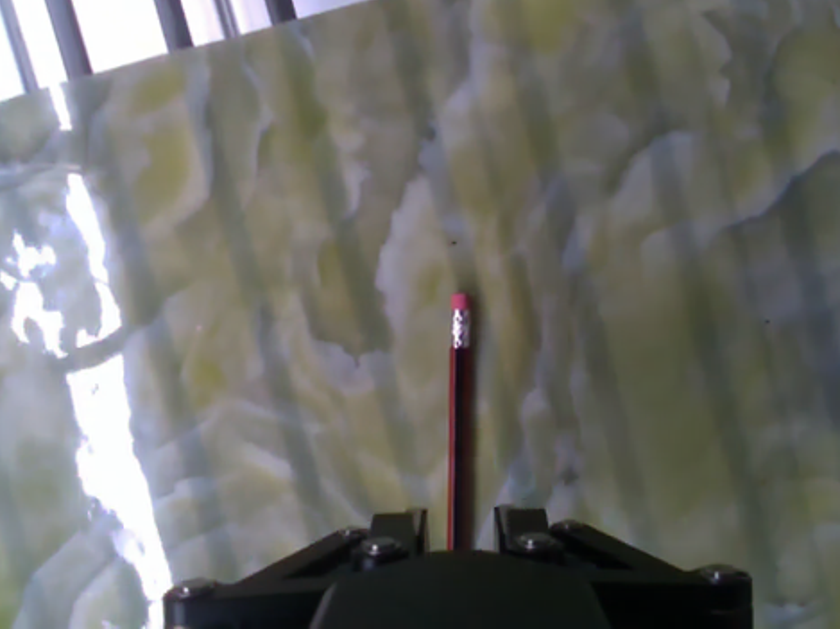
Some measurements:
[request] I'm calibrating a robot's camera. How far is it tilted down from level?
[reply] 81°.
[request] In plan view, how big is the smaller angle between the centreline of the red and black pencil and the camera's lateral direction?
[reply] 90°.
